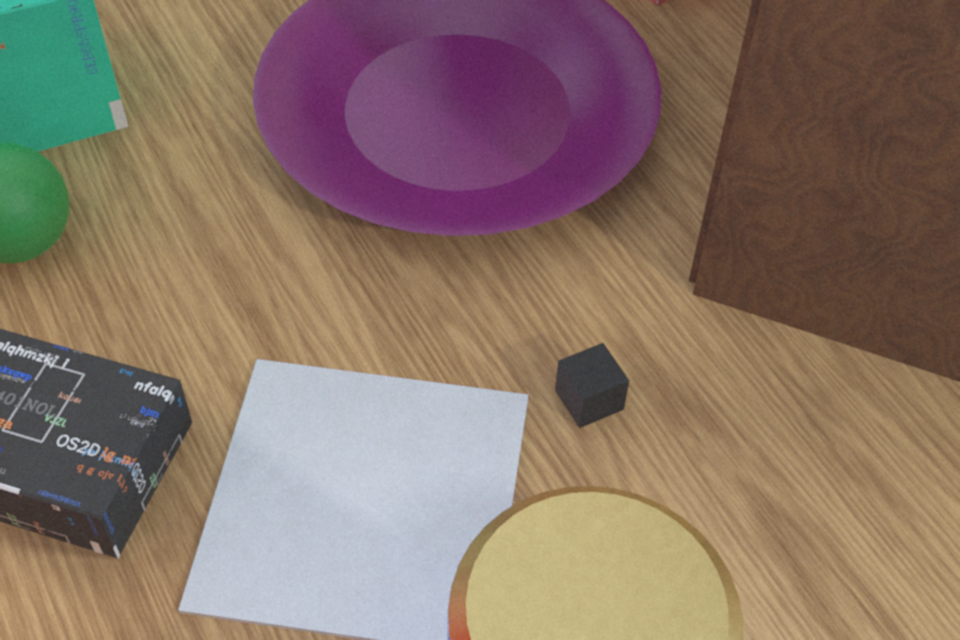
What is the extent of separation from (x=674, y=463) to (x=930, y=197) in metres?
0.123

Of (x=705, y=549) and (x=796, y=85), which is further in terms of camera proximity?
(x=796, y=85)

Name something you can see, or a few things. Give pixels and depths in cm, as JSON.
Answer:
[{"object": "tile", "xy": [352, 501], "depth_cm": 43.8}, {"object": "plate", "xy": [457, 108], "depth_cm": 55.3}]

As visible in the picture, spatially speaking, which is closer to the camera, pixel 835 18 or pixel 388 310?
pixel 835 18

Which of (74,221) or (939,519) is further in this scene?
(74,221)

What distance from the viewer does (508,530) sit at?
297 mm

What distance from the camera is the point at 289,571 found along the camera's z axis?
42.1 cm

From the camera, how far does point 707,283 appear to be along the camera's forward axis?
1.607 ft

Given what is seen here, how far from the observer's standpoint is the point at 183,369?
47.3 cm

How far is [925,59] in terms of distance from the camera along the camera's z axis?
1.245ft

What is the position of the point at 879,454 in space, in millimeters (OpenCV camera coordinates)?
(140, 47, 455)

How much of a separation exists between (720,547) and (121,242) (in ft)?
0.843

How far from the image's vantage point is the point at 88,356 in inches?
17.36

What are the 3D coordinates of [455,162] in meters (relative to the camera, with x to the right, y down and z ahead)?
(-0.010, -0.065, 0.533)

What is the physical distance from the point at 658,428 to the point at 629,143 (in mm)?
127

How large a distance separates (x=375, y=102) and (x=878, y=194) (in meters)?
0.224

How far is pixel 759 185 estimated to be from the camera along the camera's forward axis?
44.2 centimetres

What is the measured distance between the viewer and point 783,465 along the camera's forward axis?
1.482 feet
